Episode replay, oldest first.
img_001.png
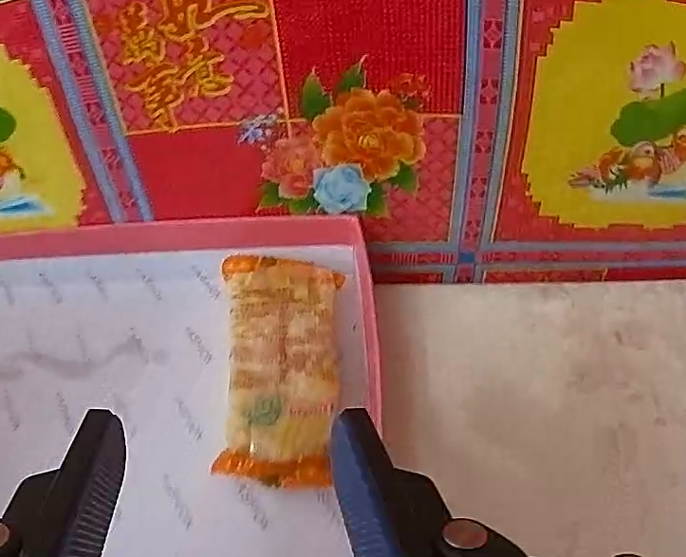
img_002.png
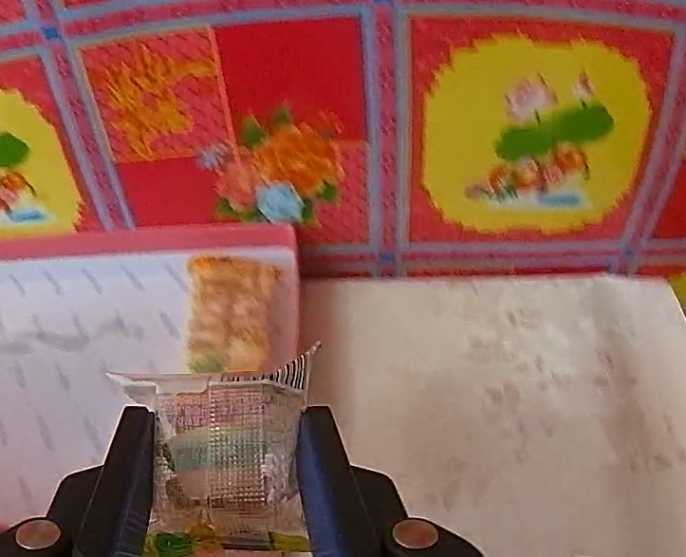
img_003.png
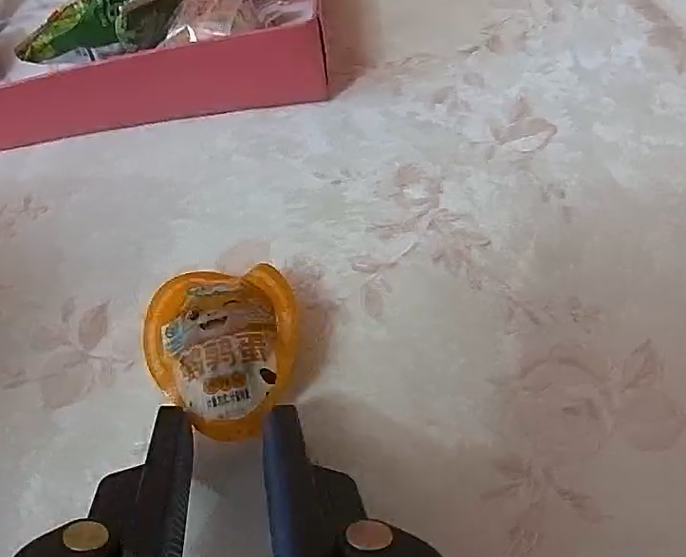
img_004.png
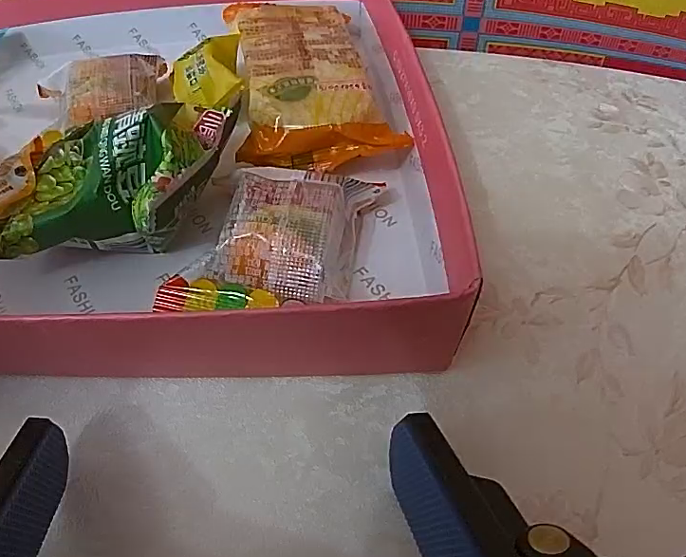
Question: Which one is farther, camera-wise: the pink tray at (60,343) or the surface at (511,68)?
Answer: the surface at (511,68)

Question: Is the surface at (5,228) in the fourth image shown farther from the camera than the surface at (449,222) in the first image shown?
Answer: no

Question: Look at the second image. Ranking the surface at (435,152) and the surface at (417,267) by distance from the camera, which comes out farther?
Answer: the surface at (417,267)

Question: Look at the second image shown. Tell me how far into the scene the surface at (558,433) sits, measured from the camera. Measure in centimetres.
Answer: 24.6 cm

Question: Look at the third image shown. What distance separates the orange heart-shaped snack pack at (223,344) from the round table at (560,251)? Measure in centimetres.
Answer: 9.6 cm

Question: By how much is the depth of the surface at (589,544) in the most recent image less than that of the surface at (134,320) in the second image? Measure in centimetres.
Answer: 18.9 cm

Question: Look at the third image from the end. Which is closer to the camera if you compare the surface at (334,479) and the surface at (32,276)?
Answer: the surface at (334,479)

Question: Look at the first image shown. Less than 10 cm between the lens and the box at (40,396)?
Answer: no

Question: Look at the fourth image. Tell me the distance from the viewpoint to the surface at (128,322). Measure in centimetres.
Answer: 10.9 cm

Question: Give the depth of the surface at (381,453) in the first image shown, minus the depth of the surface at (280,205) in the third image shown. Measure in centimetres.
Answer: -7.1 cm

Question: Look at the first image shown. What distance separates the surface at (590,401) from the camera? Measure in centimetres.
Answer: 21.5 cm

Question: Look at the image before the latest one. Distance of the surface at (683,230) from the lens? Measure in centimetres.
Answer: 15.7 cm

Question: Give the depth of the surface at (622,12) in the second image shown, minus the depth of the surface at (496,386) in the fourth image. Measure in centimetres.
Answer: 7.8 cm

